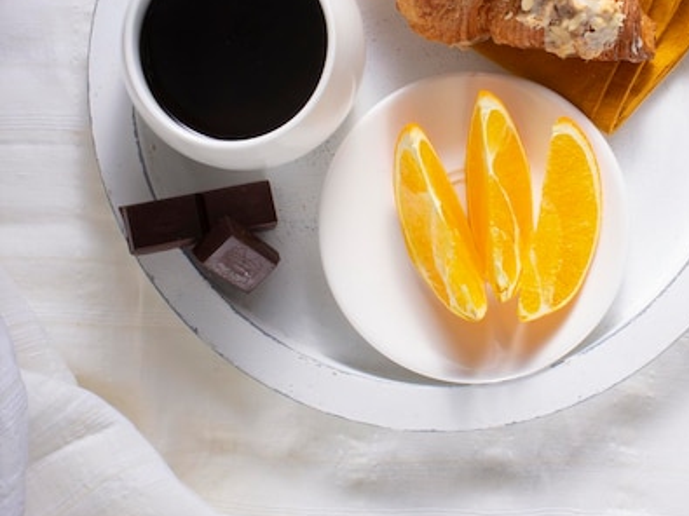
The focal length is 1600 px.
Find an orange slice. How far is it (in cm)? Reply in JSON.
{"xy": [497, 192], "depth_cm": 65.6}
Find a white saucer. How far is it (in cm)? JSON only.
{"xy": [389, 265], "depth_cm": 68.4}
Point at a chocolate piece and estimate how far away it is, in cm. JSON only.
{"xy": [236, 255], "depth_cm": 66.6}
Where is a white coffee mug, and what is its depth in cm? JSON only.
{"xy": [241, 32], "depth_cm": 62.9}
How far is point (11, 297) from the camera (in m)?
0.711
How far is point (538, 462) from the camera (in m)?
0.725
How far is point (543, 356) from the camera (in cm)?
67.3
